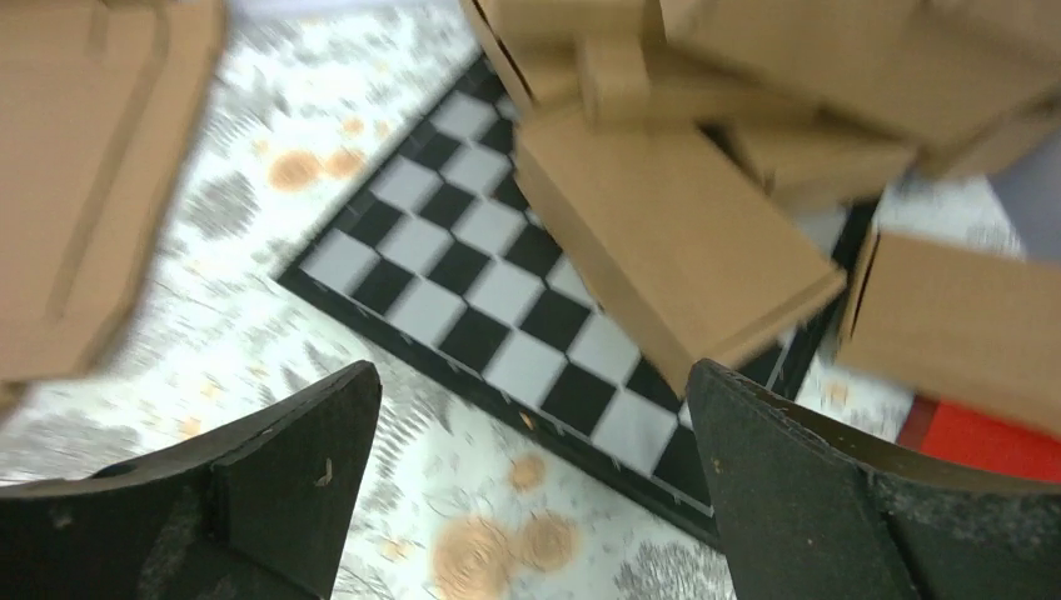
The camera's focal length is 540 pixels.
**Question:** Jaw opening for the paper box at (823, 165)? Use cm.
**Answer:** 5.3cm

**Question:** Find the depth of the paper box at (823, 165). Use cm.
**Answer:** 30.0cm

